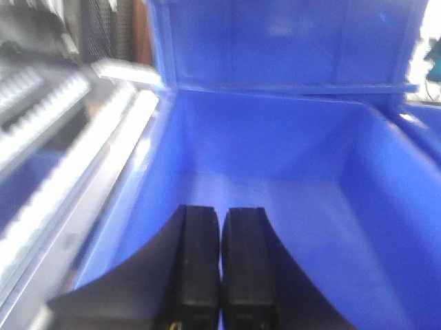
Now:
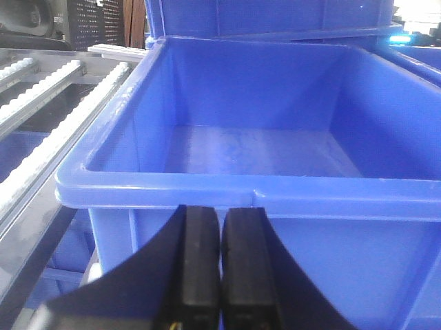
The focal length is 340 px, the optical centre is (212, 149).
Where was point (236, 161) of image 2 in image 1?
hidden
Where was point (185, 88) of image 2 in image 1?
[192, 136]
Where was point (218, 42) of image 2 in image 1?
[227, 95]
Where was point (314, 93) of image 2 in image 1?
[323, 147]
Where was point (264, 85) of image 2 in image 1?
[272, 137]
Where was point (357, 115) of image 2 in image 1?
[366, 180]
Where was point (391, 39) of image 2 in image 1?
[406, 97]
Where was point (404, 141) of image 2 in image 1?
[414, 226]
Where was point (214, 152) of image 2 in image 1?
[218, 207]
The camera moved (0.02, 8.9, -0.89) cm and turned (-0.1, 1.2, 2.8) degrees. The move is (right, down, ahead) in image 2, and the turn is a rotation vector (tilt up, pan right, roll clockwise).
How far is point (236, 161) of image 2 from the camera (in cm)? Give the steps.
Match in image 1: hidden, so can't triangulate
Depth by eye ~ 54.6 cm
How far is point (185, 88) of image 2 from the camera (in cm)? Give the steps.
Match in image 1: (192, 136)
Lens distortion: small
Without the rotation = (192, 136) rotated by (0.1, -1.2, -2.8) degrees = (184, 137)
Shift in y = 137 - 88 = 49 px
Pixels from centre = 137 - 149 = -12 px
Depth = (focal length * move down - pixels from centre * move ahead) / shift = (340 * 8.9 - (-12) * (-0.89)) / 49 = (3026 - 10.68) / 49 = 3015.32 / 49 = 61.5 cm
